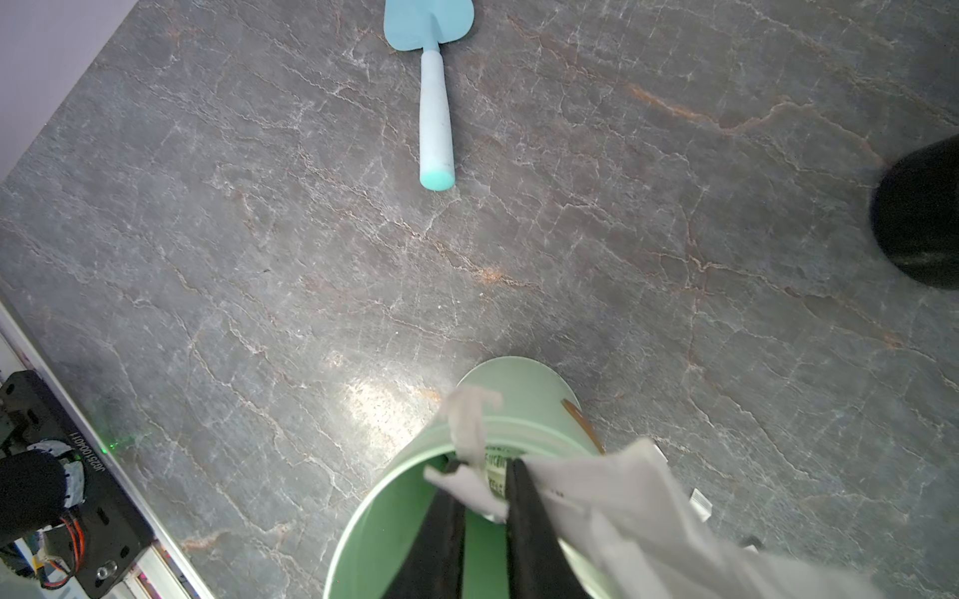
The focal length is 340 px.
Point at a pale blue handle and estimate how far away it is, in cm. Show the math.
Location: (437, 175)
Edges: (433, 48), (437, 190)
Span in pixels = sqrt((437 - 433)^2 + (190 - 48)^2) = 142 px
Real span: about 10.9 cm
Depth = focal length * real span / span in pixels = 340 * 10.9 / 142 = 26.1 cm
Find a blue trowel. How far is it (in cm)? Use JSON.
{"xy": [421, 23], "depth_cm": 26.4}
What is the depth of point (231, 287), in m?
0.288
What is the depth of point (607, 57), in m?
0.253
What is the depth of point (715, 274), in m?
0.237
